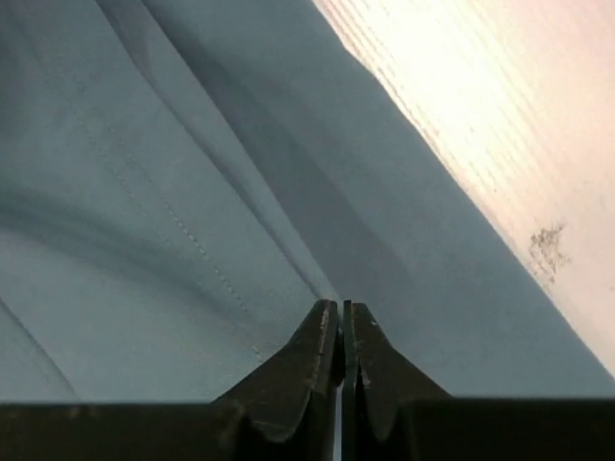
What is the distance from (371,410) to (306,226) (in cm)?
12.4

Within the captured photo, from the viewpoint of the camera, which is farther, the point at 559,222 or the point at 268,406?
the point at 559,222

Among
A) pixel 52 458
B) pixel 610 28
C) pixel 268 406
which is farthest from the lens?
pixel 610 28

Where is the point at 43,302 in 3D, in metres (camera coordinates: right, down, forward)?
(-0.098, 0.027, 0.211)

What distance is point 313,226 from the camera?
0.196 m

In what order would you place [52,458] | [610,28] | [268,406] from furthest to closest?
1. [610,28]
2. [268,406]
3. [52,458]

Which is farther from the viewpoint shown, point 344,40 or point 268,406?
point 344,40

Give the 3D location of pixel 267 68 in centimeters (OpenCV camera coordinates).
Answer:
(-1.4, -5.7, 19.8)

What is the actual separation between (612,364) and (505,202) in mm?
69

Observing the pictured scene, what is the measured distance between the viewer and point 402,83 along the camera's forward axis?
200 millimetres

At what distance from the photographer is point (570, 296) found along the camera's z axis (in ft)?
0.628

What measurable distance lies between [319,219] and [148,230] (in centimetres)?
6.0

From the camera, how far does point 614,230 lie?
19.0 centimetres

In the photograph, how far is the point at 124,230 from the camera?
20.1 cm

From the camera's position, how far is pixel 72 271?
206mm

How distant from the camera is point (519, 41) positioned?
195mm

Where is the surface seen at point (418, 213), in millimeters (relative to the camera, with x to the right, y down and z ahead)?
(39, -6, 194)

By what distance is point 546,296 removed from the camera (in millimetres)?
191

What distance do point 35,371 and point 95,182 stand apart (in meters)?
0.078

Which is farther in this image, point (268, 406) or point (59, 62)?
point (59, 62)

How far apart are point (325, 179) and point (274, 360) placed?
0.348 ft

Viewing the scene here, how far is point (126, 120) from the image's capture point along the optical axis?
0.201 m

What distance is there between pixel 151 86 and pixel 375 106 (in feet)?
0.263
